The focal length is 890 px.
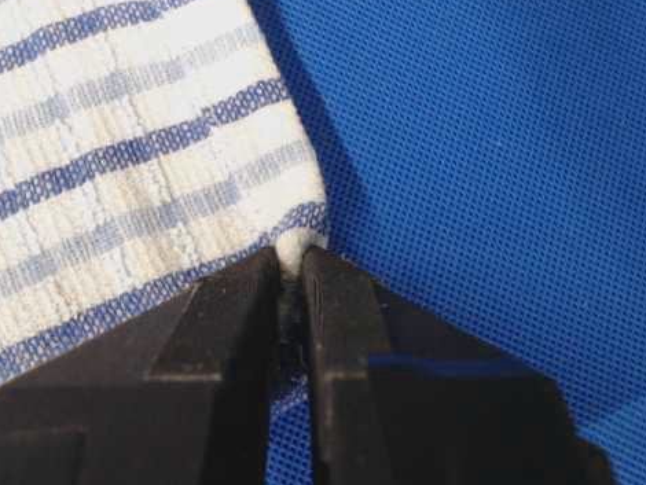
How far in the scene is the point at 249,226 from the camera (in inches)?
6.96

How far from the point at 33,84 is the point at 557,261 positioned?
11.0cm

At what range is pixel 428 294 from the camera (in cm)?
17.5

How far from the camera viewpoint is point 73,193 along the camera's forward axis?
0.174m

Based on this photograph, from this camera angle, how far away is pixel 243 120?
0.584 feet

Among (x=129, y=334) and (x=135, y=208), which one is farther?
(x=135, y=208)

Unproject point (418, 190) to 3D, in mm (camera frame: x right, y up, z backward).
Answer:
(19, 10, -177)

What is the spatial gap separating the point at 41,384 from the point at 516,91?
0.129 m

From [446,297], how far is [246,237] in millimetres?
41

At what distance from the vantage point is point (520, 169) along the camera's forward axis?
0.181m

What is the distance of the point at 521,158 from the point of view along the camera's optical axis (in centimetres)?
18.1

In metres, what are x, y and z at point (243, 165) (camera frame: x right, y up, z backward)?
(-0.016, 0.015, -0.177)

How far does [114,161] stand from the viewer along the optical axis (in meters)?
0.176

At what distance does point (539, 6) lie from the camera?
189 millimetres

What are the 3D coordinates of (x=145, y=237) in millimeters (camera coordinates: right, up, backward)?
(-35, 1, -174)

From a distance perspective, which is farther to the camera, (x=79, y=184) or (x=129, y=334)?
(x=79, y=184)

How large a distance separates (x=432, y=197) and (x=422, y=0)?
4.2 centimetres

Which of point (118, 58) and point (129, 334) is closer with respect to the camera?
point (129, 334)

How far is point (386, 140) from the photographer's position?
0.583 feet
